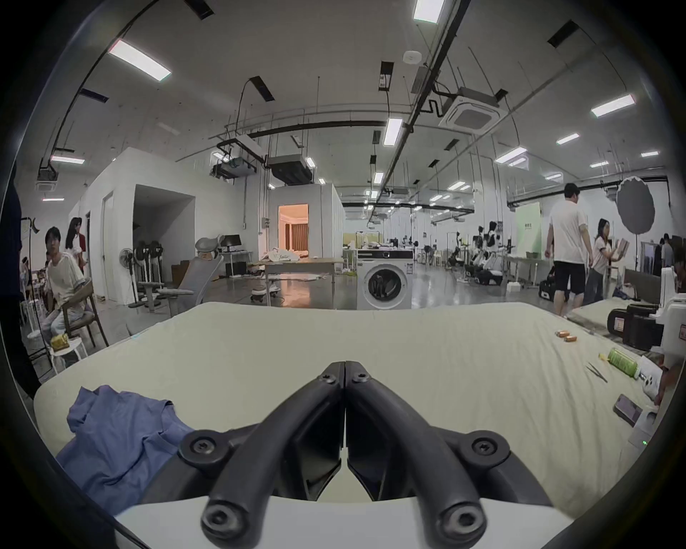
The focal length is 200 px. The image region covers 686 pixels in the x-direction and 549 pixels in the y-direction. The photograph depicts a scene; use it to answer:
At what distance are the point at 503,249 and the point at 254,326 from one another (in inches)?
211.27

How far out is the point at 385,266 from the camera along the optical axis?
2.029 m

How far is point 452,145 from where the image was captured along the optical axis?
633.1 cm

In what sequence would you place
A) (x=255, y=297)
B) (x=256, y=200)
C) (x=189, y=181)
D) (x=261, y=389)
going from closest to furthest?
(x=261, y=389), (x=255, y=297), (x=189, y=181), (x=256, y=200)

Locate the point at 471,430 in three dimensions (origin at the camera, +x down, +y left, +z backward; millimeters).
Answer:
(289, -238, -251)

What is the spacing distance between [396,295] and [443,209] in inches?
270.18

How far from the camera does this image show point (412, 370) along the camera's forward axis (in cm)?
48.2

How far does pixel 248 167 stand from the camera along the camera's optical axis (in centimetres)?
530.5

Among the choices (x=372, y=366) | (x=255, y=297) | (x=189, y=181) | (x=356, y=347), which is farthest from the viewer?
(x=189, y=181)

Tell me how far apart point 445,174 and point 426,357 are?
9.147 metres

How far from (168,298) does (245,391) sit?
967 mm

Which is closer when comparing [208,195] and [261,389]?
[261,389]

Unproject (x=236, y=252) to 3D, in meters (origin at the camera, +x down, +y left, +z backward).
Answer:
(-0.690, 3.227, -5.566)

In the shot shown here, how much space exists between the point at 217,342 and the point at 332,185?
6.948 metres

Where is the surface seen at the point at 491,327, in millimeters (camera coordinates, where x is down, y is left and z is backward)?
(219, -618, -680)

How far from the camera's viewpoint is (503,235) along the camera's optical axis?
5.599 m

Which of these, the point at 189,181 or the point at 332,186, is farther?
the point at 332,186

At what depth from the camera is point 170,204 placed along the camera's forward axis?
4.175 m

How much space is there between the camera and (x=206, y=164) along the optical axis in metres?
5.065

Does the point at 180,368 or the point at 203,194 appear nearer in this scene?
the point at 180,368

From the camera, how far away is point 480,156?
211.24 inches

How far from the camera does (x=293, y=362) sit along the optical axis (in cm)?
52.9

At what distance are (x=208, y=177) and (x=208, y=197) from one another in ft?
2.062
